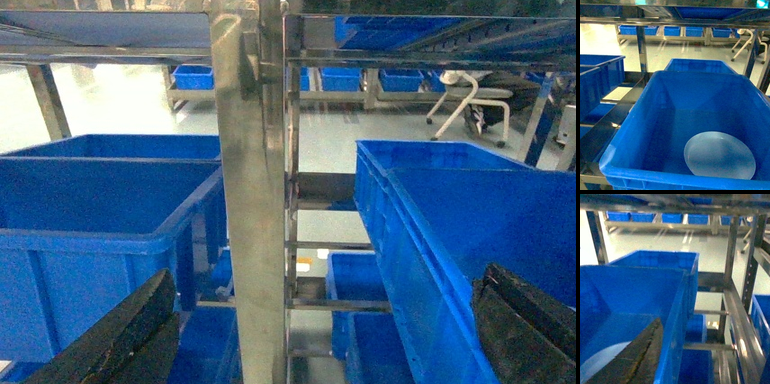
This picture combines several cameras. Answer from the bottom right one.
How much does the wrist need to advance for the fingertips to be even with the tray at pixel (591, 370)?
Approx. 19.1 centimeters.
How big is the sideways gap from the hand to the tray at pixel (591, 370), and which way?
Left: 25.0 centimeters.
